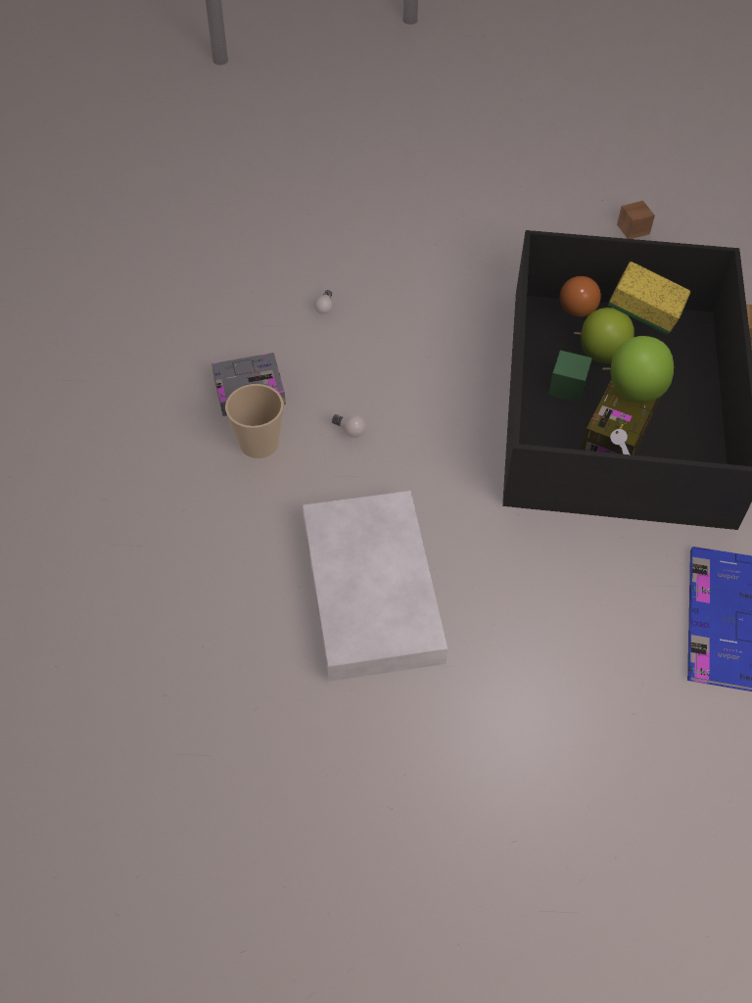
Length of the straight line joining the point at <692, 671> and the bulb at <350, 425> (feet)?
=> 1.8 feet
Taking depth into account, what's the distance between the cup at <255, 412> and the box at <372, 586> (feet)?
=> 1.0 feet
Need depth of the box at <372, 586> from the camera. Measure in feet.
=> 4.1 feet
